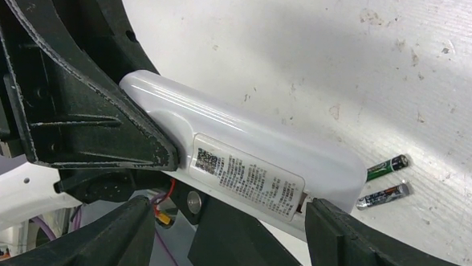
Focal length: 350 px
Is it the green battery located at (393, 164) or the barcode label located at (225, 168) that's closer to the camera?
The barcode label
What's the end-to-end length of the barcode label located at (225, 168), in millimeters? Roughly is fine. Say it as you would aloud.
Fifty-two millimetres
